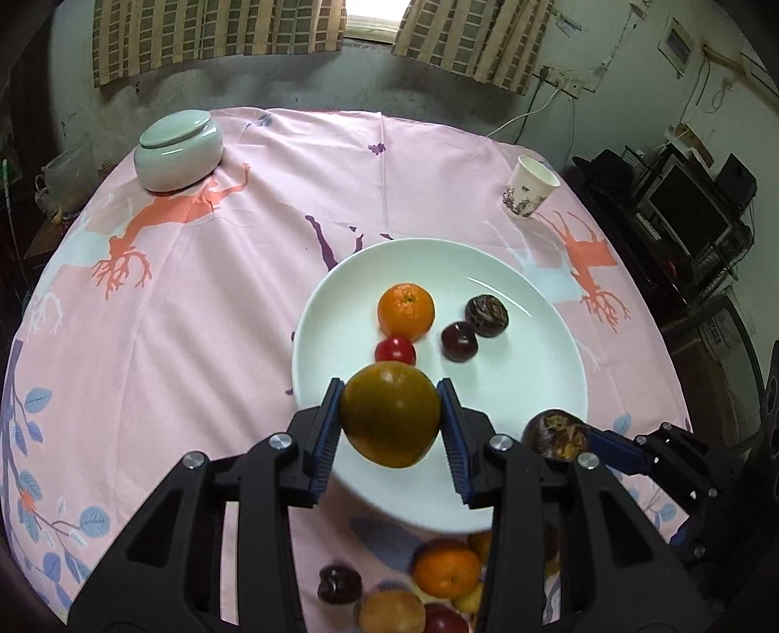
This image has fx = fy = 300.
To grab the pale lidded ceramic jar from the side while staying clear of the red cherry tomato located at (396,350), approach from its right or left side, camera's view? left
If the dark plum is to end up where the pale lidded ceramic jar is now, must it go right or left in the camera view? left
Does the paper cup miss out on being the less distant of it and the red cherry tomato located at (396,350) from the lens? yes
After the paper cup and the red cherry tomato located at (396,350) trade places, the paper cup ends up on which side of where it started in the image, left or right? left
